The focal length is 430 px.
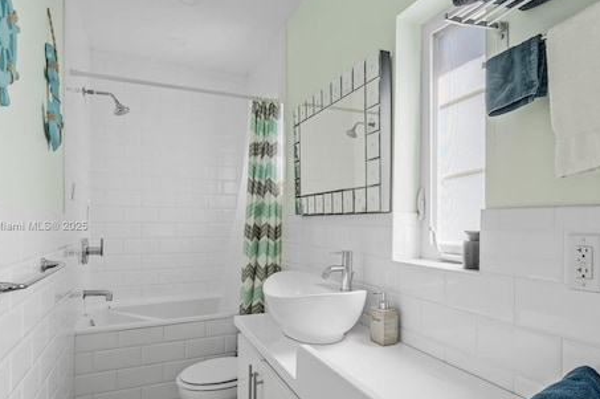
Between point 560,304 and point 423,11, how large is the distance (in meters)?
1.16

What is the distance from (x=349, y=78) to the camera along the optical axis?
79.2 inches

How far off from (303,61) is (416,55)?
107cm

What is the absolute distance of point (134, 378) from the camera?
2.81 meters

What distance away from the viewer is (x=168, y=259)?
153 inches

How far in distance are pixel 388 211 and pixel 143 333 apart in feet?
6.47

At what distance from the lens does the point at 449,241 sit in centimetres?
152

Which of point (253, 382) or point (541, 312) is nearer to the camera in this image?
point (541, 312)

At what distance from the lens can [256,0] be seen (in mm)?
2714

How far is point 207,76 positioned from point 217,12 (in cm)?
124

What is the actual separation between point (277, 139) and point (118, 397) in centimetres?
194

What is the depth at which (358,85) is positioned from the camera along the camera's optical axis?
6.30 feet

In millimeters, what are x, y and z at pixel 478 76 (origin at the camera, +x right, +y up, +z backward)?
(600, 410, -1406)

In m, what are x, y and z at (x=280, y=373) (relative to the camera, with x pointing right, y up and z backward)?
(-0.06, -0.59, -1.42)

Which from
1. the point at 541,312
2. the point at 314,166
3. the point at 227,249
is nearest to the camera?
the point at 541,312

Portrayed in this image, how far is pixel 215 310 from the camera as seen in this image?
3849mm

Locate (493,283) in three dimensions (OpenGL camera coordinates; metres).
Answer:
(0.53, -0.23, -1.11)

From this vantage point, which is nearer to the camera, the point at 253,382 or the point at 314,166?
the point at 253,382

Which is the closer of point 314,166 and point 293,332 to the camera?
point 293,332

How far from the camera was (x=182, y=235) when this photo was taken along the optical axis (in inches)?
155

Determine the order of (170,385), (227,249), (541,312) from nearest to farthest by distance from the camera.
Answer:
(541,312), (170,385), (227,249)

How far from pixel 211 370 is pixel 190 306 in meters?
1.43

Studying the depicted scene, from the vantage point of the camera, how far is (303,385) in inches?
47.0
